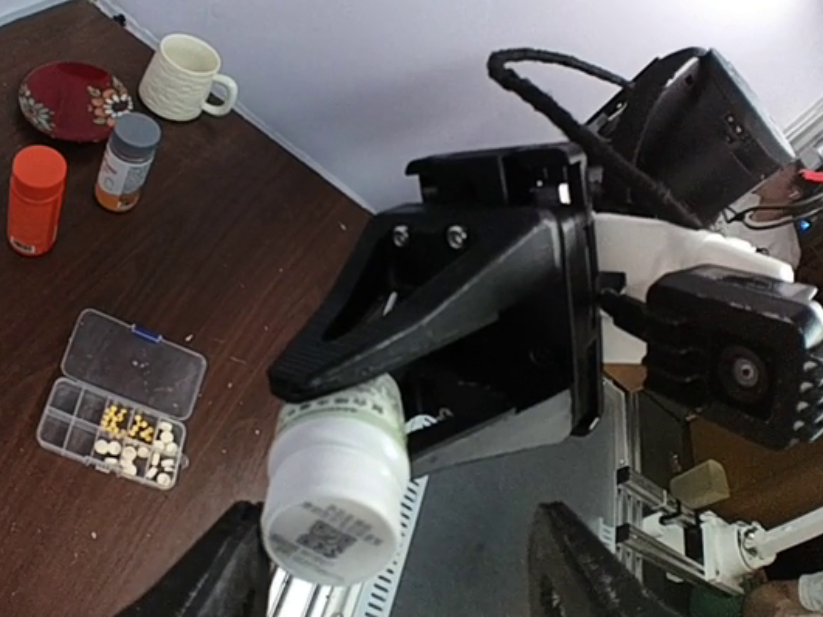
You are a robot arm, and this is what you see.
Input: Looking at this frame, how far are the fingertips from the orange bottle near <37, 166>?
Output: 44.9 cm.
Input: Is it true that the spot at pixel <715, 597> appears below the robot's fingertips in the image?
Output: Yes.
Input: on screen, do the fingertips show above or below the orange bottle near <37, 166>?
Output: Below.
